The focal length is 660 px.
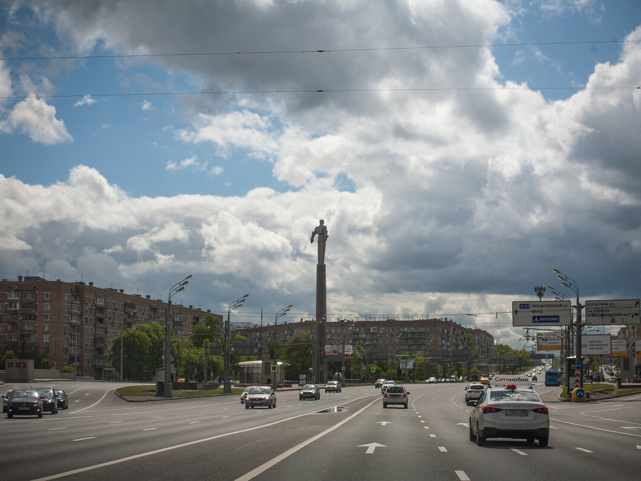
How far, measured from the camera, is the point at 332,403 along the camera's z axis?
2004 inches

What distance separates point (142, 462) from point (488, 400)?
866cm

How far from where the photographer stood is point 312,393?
56950 mm

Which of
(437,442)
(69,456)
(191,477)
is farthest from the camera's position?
(437,442)

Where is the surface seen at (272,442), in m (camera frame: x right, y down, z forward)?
(-1.25, 5.30, 17.44)

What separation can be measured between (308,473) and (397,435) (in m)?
9.90

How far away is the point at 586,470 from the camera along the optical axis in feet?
38.9

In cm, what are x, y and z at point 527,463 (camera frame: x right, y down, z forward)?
(404, 435, 1286)

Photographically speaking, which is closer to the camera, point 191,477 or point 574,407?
point 191,477

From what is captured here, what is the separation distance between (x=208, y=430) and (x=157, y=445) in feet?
19.2

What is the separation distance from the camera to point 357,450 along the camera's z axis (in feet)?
50.3

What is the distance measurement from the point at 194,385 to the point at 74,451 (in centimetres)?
6220

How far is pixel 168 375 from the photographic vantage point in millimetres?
53723

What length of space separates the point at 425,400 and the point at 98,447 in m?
45.8

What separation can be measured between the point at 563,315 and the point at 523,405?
4762cm

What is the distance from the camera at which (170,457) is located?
1363cm

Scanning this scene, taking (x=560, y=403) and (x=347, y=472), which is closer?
(x=347, y=472)

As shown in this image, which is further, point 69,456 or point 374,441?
point 374,441

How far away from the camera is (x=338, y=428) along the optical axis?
924 inches

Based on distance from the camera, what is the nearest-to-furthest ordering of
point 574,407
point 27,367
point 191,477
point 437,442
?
point 191,477
point 437,442
point 574,407
point 27,367

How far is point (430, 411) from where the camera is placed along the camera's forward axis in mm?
38702

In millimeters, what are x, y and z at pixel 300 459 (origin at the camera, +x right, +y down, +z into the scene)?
(-407, 4439, 13475)

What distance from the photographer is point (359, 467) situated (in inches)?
478
